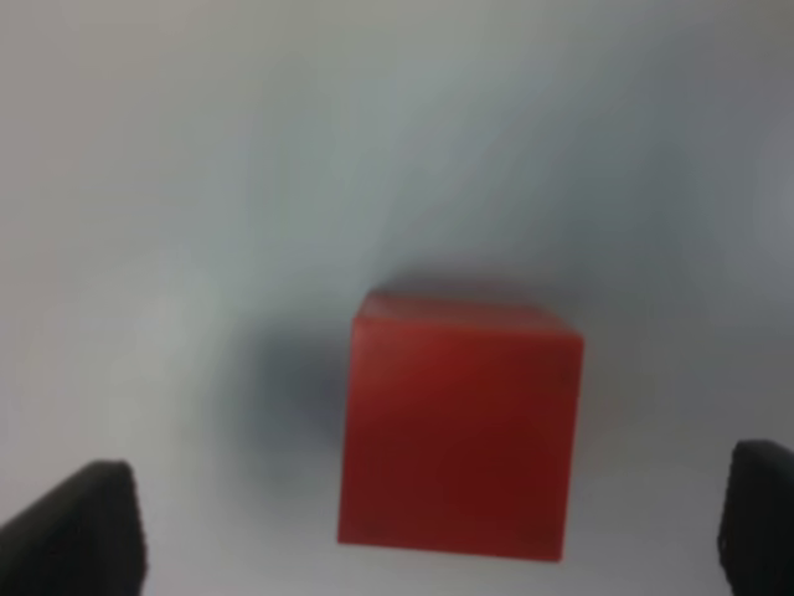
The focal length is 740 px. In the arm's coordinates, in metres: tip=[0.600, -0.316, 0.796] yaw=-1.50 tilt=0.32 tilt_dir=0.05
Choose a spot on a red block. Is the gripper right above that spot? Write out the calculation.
Red block: at (459, 424)
Where the gripper would land: (419, 469)
Error right in the picture: about 0.008 m
Error up in the picture: about 0.007 m
Picture right, in the arm's axes = (cos(yaw), sin(yaw)) = (cos(-1.50), sin(-1.50)) = (0.071, -0.997)
Picture up, in the arm's axes = (-sin(yaw), cos(yaw)) = (0.997, 0.071)
Move = error right * picture right + error up * picture up = 0.008 * (0.071, -0.997) + 0.007 * (0.997, 0.071) = (0.008, -0.007) m
Goal = tip + move = (0.600, -0.316) + (0.008, -0.007) = (0.608, -0.323) m
Length of the move = sqrt(0.008^2 + (-0.007)^2) = 0.011 m
Lined up (within 0.02 m)? 0.011 < 0.02, so yes
